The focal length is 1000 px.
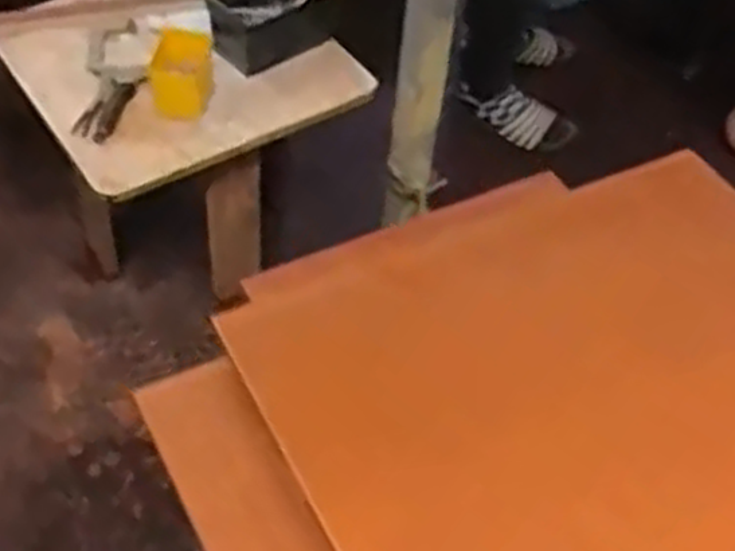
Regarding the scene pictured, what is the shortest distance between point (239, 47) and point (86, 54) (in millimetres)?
261

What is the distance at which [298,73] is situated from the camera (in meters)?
1.657

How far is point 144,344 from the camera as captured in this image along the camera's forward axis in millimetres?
1758

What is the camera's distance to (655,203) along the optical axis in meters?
1.214

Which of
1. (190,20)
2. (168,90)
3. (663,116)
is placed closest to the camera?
(168,90)

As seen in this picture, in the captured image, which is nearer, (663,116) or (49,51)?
(49,51)

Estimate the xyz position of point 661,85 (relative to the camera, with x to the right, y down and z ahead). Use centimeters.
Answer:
(64.1, -41.8, 229.7)

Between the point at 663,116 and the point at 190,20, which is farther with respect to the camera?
the point at 663,116

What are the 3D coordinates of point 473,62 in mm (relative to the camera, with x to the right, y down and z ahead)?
(216, -446, 2147)

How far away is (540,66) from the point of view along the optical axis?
2392mm

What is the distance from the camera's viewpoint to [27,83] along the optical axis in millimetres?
1555

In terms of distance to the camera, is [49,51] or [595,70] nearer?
[49,51]

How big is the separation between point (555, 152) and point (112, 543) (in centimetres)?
125.9

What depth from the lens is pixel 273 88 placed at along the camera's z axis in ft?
5.334

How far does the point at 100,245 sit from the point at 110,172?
0.383 m

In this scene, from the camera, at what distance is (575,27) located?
8.222ft

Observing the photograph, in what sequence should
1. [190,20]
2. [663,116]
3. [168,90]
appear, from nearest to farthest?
[168,90] → [190,20] → [663,116]

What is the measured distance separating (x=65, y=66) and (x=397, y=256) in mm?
761

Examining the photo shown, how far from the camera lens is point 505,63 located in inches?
83.72

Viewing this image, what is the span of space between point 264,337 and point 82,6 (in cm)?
88.6

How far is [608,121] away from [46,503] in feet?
4.753

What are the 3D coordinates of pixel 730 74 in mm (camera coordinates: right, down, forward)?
(769, -430, 2249)

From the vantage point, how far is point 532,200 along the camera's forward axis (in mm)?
1234
